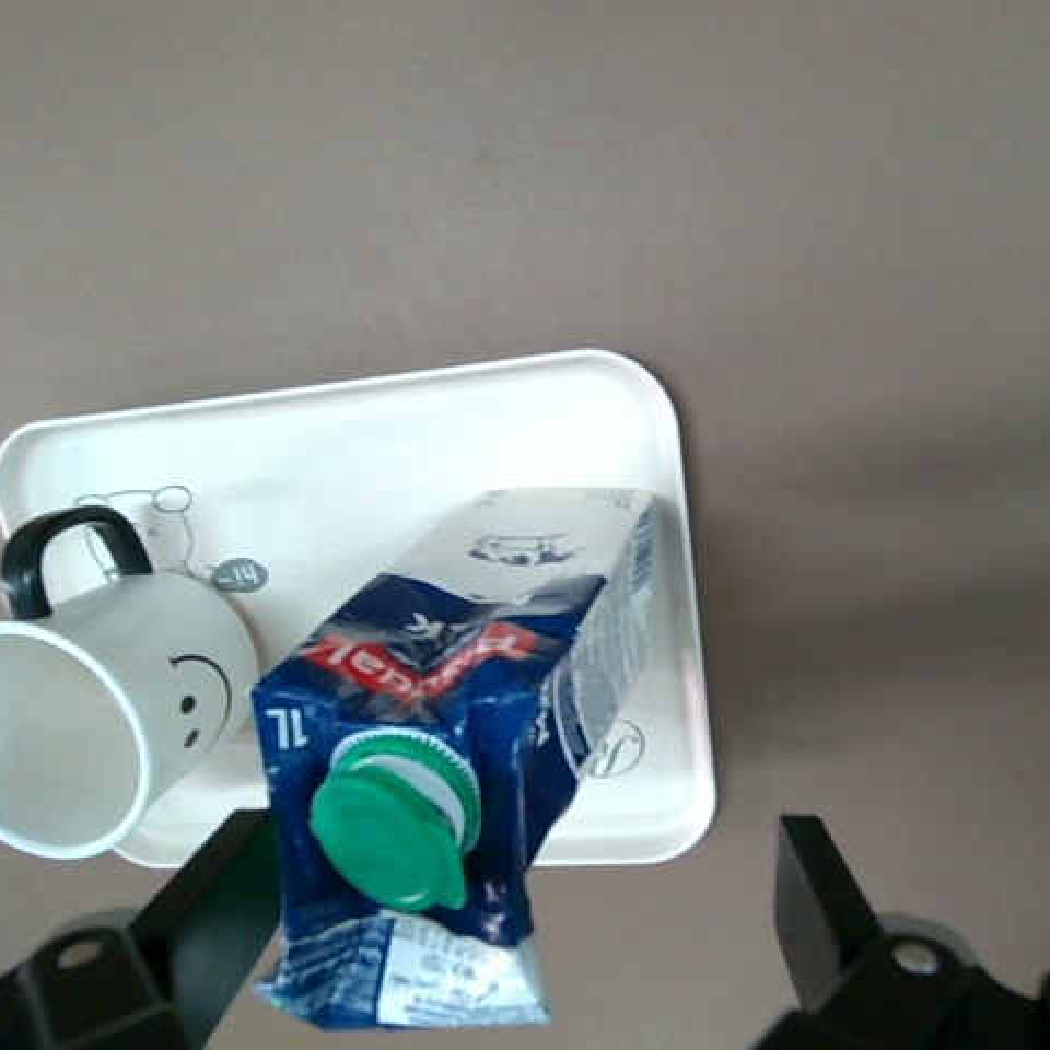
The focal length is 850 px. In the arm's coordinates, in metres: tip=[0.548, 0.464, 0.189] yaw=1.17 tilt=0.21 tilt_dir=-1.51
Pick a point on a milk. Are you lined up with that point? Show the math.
Milk: pixel (462, 731)
Where the gripper would land: (558, 784)
Gap right in the picture: about -0.015 m
Gap up in the picture: about 0.020 m
Picture right, in the arm's axes = (cos(yaw), sin(yaw)) = (cos(1.17), sin(1.17)) = (0.390, 0.921)
Picture up, in the arm's axes = (-sin(yaw), cos(yaw)) = (-0.921, 0.390)
Move = gap right * picture right + gap up * picture up = -0.015 * (0.390, 0.921) + 0.020 * (-0.921, 0.390) = (-0.024, -0.006) m
Target = tip + move = (0.548, 0.464) + (-0.024, -0.006) = (0.524, 0.458) m
Length of the move = sqrt((-0.024)^2 + (-0.006)^2) = 0.025 m
Lined up (within 0.02 m)? 0.025 >= 0.02, so no
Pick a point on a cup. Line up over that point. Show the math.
Cup: pixel (75, 727)
Where the gripper would land: (558, 784)
Gap right in the picture: about -0.234 m
Gap up in the picture: about -0.059 m (measured in the arm's xy plane; from this camera angle, the point appears above the landing spot)
Picture right, in the arm's axes = (cos(yaw), sin(yaw)) = (cos(1.17), sin(1.17)) = (0.390, 0.921)
Picture up, in the arm's axes = (-sin(yaw), cos(yaw)) = (-0.921, 0.390)
Move = gap right * picture right + gap up * picture up = -0.234 * (0.390, 0.921) + (-0.059) * (-0.921, 0.390) = (-0.037, -0.239) m
Target = tip + move = (0.548, 0.464) + (-0.037, -0.239) = (0.511, 0.225) m
Length of the move = sqrt((-0.037)^2 + (-0.239)^2) = 0.242 m
Lined up already (within 0.02 m)? 0.242 >= 0.02, so no
